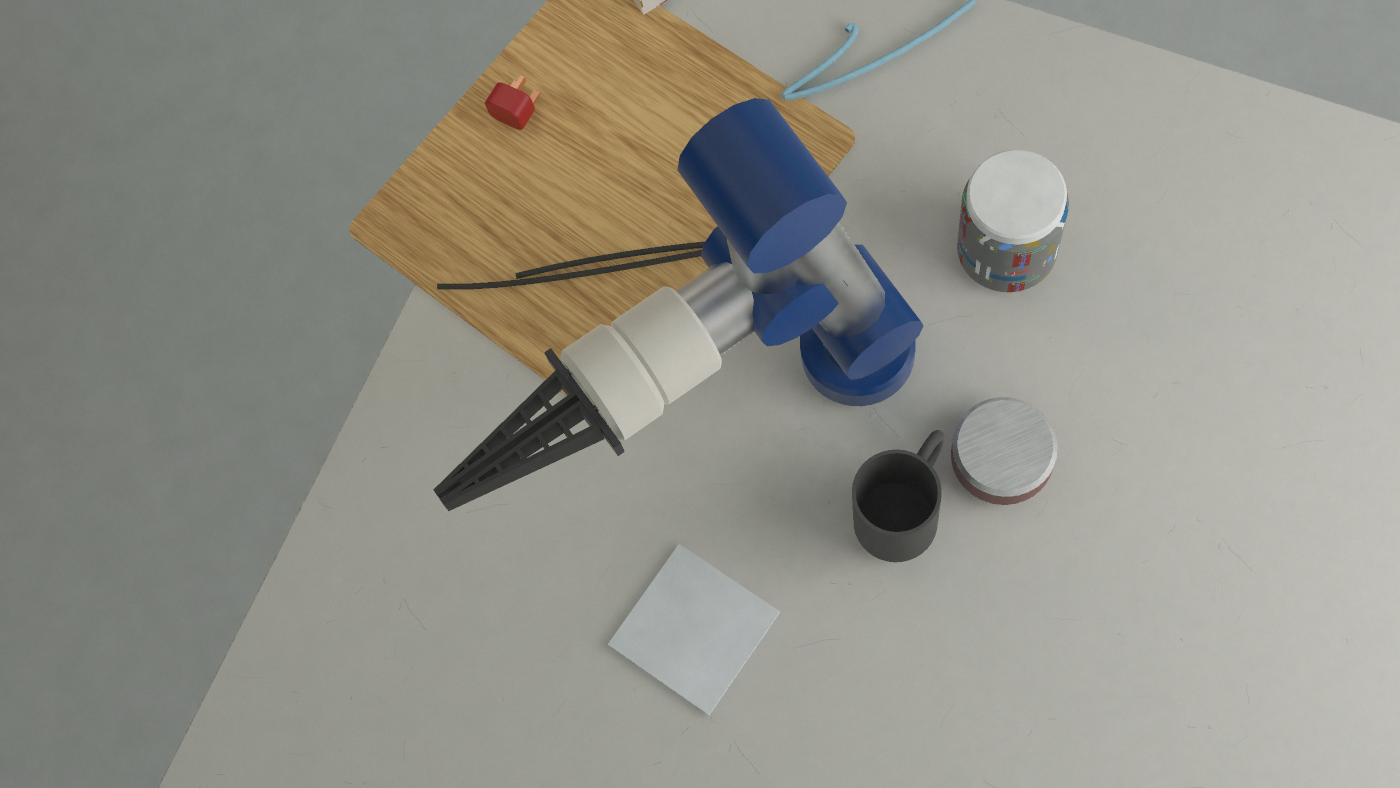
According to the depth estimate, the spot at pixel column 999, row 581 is 4.5 feet from the camera.
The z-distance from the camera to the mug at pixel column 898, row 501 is 4.6 feet.
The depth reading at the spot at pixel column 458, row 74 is 8.7 feet.
